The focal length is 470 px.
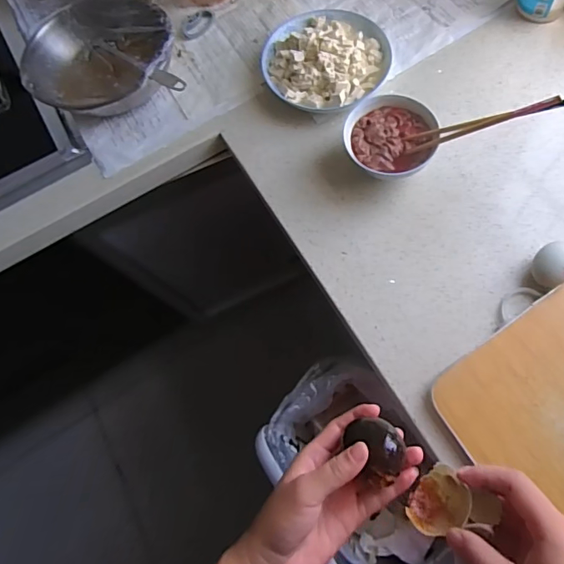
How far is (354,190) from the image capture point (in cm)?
64.3

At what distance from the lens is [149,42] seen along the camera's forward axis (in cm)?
69.8

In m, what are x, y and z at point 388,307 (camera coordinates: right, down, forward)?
(0.133, 0.028, 0.582)

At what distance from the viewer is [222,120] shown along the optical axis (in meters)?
0.714

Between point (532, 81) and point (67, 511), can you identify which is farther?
point (67, 511)

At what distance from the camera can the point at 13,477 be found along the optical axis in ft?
4.754

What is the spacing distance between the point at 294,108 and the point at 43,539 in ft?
4.546

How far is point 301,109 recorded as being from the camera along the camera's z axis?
68.5 centimetres

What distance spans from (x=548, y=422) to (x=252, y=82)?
0.613 metres

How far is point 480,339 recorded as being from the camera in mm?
550

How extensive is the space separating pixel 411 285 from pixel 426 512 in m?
0.272

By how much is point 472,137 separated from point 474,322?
265 millimetres

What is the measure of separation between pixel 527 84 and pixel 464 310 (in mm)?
375

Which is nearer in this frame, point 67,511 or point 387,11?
point 387,11

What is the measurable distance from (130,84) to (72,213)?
206 millimetres

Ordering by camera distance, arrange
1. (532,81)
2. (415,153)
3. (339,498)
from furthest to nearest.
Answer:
(532,81) > (415,153) > (339,498)

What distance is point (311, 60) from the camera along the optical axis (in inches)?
25.74

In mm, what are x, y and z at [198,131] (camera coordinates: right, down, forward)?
(-123, -232, 716)

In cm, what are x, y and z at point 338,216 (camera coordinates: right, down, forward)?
(7.8, -9.1, 63.2)

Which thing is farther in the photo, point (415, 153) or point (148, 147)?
point (148, 147)

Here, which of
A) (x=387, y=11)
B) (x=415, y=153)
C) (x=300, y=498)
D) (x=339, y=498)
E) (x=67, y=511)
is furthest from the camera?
(x=67, y=511)

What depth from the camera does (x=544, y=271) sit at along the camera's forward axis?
1.732ft

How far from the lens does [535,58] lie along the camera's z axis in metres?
0.651
